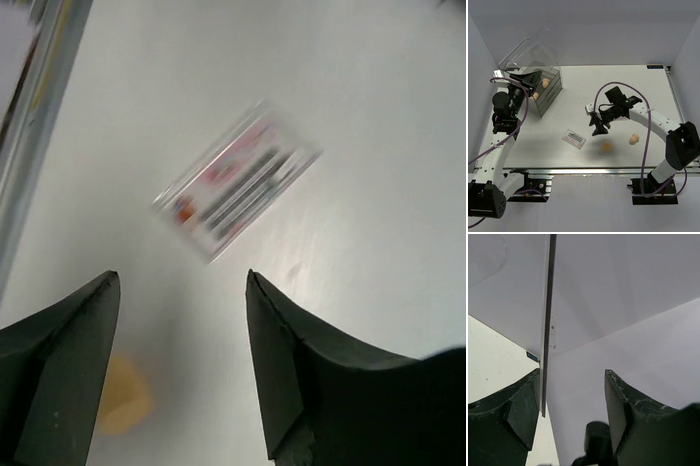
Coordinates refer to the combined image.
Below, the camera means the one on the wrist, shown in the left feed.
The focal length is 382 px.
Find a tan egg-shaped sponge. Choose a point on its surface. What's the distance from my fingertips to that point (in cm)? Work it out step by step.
Where the fingertips would meet: pixel (181, 281), depth ≈ 14.9 cm
Tan egg-shaped sponge: pixel (121, 394), depth ≈ 25.0 cm
Ahead = object depth − fingertip depth = 25.0 − 14.9 = 10.1 cm
Right of the fingertips ≈ -4.4 cm
Down from the fingertips ≈ 8.6 cm
Distance = √(ahead² + right² + down²) = √(10.1² + (-4.4)² + 8.6²) = 14.0 cm
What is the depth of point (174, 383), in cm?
27.4
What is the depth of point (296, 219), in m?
0.29
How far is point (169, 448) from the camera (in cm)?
26.8
